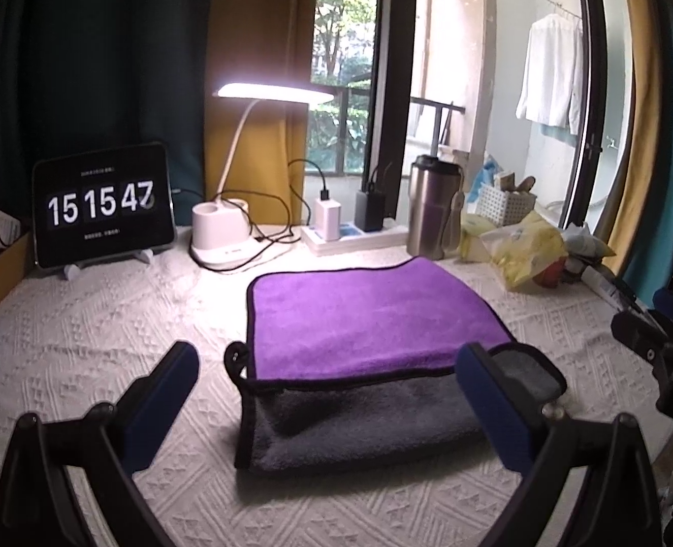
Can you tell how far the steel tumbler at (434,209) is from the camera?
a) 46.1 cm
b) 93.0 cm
a
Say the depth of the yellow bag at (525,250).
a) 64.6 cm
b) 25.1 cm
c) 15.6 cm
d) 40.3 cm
d
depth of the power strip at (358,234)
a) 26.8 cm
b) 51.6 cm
b
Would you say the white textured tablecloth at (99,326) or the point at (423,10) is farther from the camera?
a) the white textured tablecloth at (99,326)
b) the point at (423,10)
b
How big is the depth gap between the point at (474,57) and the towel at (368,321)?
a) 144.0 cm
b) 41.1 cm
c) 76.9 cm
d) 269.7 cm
a
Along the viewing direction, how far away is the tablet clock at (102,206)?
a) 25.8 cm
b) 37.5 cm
b
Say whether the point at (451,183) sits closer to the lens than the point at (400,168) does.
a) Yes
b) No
a
